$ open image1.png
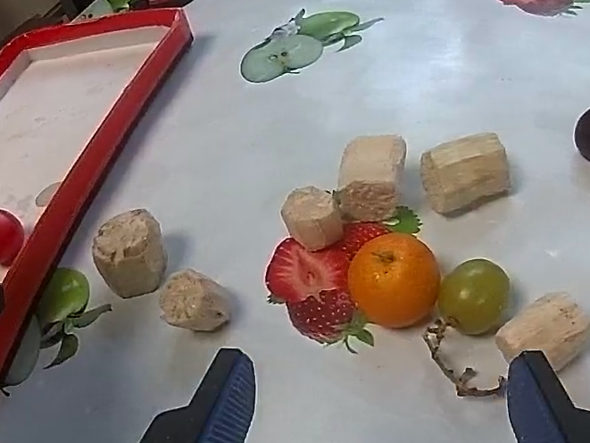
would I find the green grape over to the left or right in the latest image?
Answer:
right
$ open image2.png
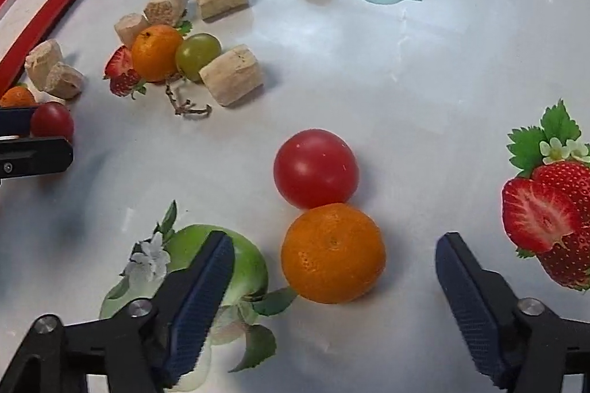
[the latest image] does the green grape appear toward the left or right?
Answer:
left
